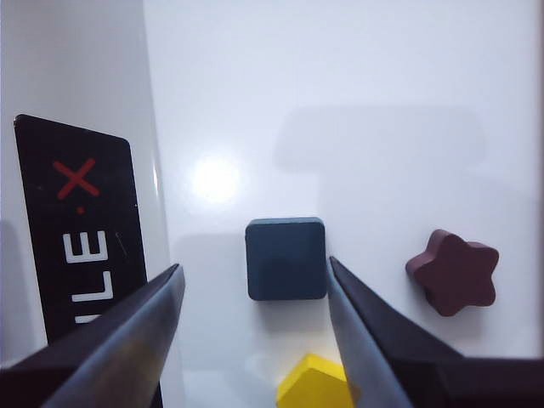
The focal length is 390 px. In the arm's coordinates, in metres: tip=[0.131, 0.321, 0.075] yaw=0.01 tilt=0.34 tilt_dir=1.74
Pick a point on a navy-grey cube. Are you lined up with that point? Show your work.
Navy-grey cube: pixel (284, 246)
Spot straight below the gripper: (257, 260)
Error right in the image ≈ 0.010 m
Error up in the image ≈ 0.007 m
Image right, in the arm's axes = (cos(yaw), sin(yaw)) = (cos(0.01), sin(0.01)) = (1.000, 0.010)
Image up, in the arm's axes = (-sin(yaw), cos(yaw)) = (-0.010, 1.000)
Move = error right * image right + error up * image up = 0.010 * (1.000, 0.010) + 0.007 * (-0.010, 1.000) = (0.010, 0.007) m
New position = tip + move = (0.131, 0.321) + (0.010, 0.007) = (0.141, 0.328) m
Length of the move = sqrt(0.010^2 + 0.007^2) = 0.012 m
Lined up (within 0.02 m)? 0.012 < 0.02, so yes
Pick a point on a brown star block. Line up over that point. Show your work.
Brown star block: pixel (454, 268)
Spot straight below the gripper: (257, 260)
Error right in the image ≈ 0.076 m
Error up in the image ≈ 0.004 m
Image right, in the arm's axes = (cos(yaw), sin(yaw)) = (cos(0.01), sin(0.01)) = (1.000, 0.010)
Image up, in the arm's axes = (-sin(yaw), cos(yaw)) = (-0.010, 1.000)
Move = error right * image right + error up * image up = 0.076 * (1.000, 0.010) + 0.004 * (-0.010, 1.000) = (0.076, 0.005) m
New position = tip + move = (0.131, 0.321) + (0.076, 0.005) = (0.207, 0.326) m
Length of the move = sqrt(0.076^2 + 0.005^2) = 0.076 m
Lined up before the move (within 0.02 m)? 0.076 >= 0.02, so no
